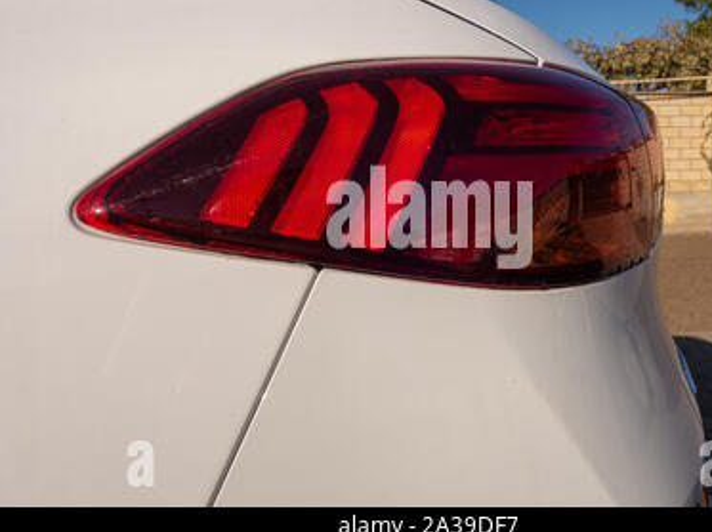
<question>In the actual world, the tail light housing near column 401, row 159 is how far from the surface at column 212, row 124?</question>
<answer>about 17.3 cm</answer>
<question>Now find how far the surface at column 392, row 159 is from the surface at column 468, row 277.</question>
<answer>about 12.7 cm</answer>
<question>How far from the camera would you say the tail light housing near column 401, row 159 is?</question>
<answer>about 84.2 cm</answer>
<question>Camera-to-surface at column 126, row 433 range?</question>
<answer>about 81.9 cm</answer>
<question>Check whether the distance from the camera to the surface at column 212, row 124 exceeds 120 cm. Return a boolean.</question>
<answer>false</answer>
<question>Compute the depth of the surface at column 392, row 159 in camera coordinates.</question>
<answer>about 84.2 cm</answer>
